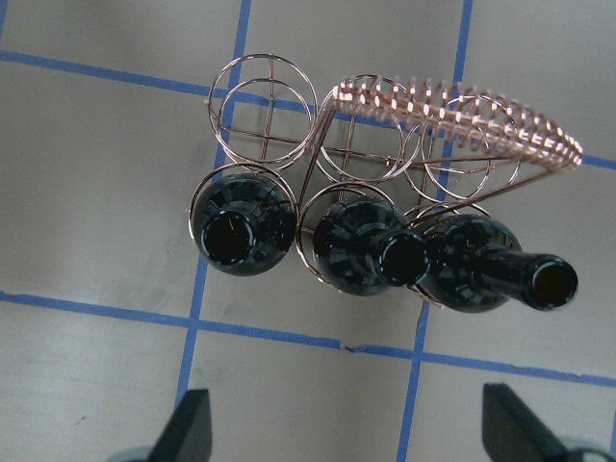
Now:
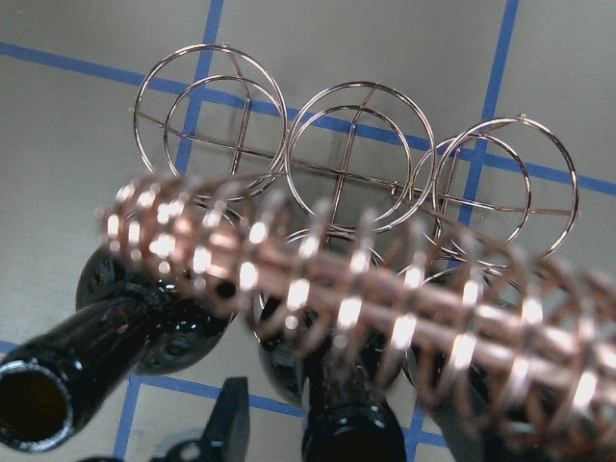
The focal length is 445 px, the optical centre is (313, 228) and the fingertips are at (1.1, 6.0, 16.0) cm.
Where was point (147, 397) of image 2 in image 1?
[203, 339]
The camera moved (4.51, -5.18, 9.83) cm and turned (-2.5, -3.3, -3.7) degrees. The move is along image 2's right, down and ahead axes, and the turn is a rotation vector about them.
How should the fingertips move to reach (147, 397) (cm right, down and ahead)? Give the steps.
Same point in image 1: (203, 339)
Lens distortion: small
Without the rotation = (203, 339) rotated by (2.5, 3.3, 3.7) degrees = (225, 311)
Shift in y = 311 − 397 = -86 px
Pixels from centre = 311 − 228 = 83 px
Depth = (focal length × move down − pixels from centre × move ahead) / shift = (445 × (-5.18) − 83 × 9.83) / (-86) = (-2305.1 − 815.89) / (-86) = -3120.99 / (-86) = 36.3 cm
Right of the camera = (x − centre x) × depth / focal length = (147 − 313) × 36.3 / 445 = -13.5 cm
Down from the camera = (y − centre y) × depth / focal length = (397 − 228) × 36.3 / 445 = 13.8 cm
From the fingertips = (right, down, depth) − fingertips = (-13.5, 13.8, 36.3) − (1.1, 6.0, 16.0) = (-14.6, 7.8, 20.3) cm
Would closing now pinch that exact spot? no
